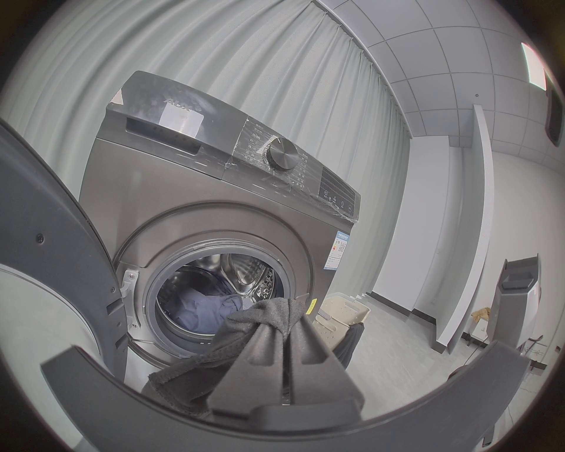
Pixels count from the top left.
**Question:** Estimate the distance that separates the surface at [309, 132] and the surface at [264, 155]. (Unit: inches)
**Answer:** The distance separating the surface at [309, 132] and the surface at [264, 155] is roughly 33.9 inches.

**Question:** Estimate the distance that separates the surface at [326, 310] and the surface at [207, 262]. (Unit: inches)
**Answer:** The distance separating the surface at [326, 310] and the surface at [207, 262] is roughly 32.3 inches.

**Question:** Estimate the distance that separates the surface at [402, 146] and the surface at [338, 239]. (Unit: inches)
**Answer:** The distance separating the surface at [402, 146] and the surface at [338, 239] is roughly 109.4 inches.

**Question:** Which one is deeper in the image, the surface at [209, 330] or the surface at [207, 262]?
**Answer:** Of the pair the surface at [207, 262] and the surface at [209, 330], the one farther out is the surface at [207, 262].

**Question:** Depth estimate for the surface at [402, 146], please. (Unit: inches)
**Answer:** The camera sees the surface at [402, 146] at a depth of 77.6 inches.

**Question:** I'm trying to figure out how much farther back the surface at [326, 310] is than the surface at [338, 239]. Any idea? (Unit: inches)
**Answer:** Taking the surface at [338, 239] as the reference, the surface at [326, 310] is farther away by 20.2 inches.

